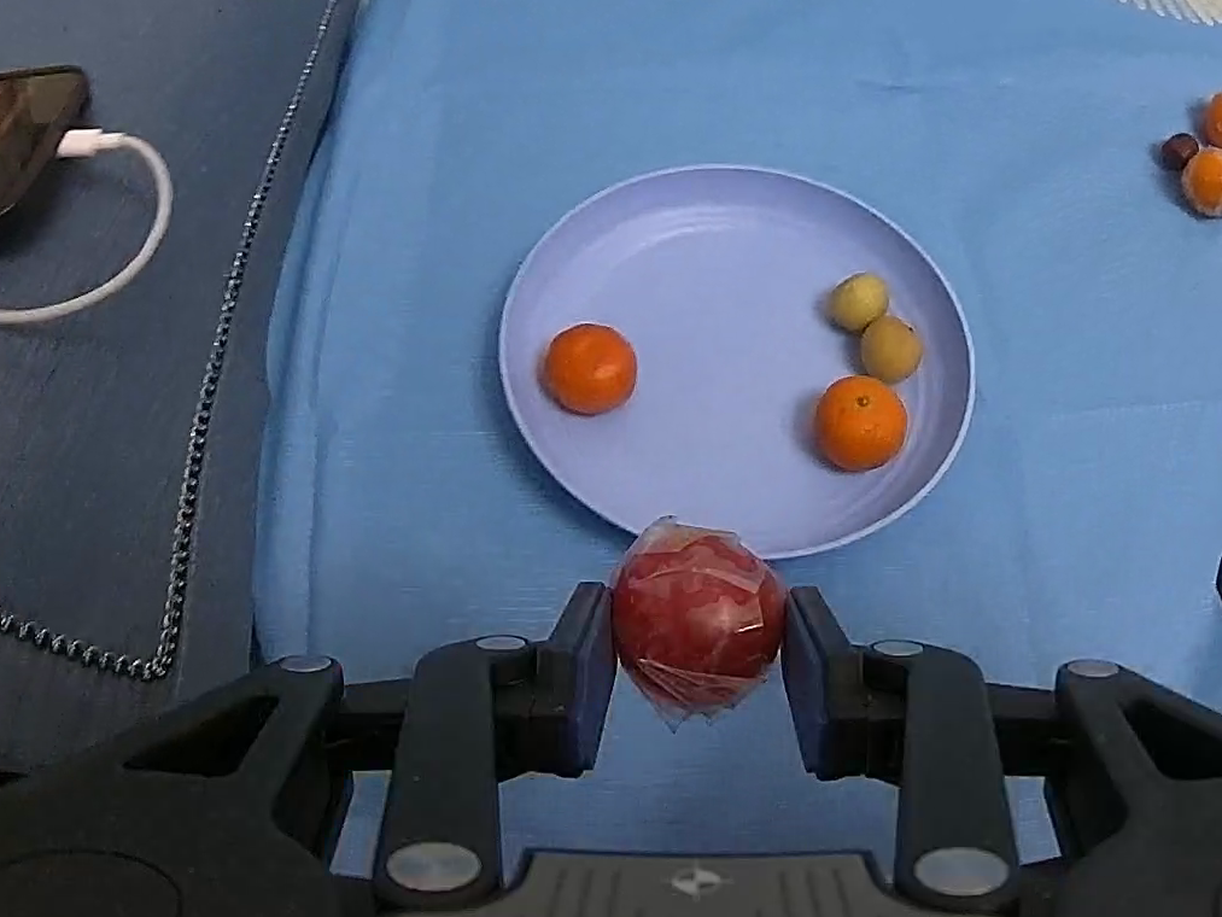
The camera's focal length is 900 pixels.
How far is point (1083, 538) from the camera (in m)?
0.356
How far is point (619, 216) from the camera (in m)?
0.413
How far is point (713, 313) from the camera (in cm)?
40.2
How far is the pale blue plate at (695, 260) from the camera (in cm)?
37.8
